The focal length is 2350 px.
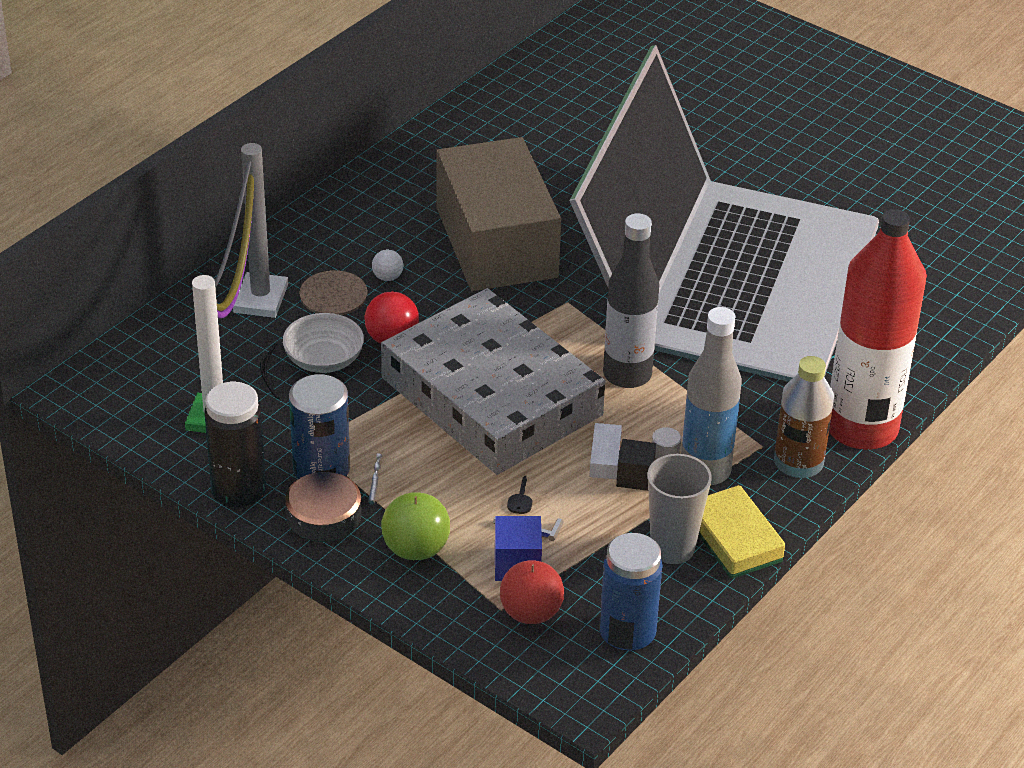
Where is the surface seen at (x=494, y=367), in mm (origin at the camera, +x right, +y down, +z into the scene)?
(-21, -19, 2773)

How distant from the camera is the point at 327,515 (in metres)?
2.619

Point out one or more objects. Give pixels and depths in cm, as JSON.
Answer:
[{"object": "laptop", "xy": [716, 238], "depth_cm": 304.4}, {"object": "box", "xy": [492, 380], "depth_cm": 275.6}]

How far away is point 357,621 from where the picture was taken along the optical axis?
8.433 ft

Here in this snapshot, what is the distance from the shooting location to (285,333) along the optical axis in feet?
9.370

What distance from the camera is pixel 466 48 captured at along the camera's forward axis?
10.787 ft

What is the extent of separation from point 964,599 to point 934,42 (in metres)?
1.499

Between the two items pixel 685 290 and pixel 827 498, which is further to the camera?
pixel 685 290

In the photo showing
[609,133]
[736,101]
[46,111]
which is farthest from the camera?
[46,111]

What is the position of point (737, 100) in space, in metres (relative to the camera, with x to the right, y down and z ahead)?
(0.317, -0.398, 3.299)

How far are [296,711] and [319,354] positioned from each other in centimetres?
66.3

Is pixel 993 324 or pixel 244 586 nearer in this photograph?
pixel 993 324

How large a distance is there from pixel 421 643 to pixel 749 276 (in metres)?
0.737

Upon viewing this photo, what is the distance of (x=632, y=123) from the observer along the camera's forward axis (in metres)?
2.940

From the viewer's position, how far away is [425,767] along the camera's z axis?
323.3 centimetres

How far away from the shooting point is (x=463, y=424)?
273.0cm

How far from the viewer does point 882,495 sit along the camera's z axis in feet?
11.985

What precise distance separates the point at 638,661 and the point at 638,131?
2.480 feet
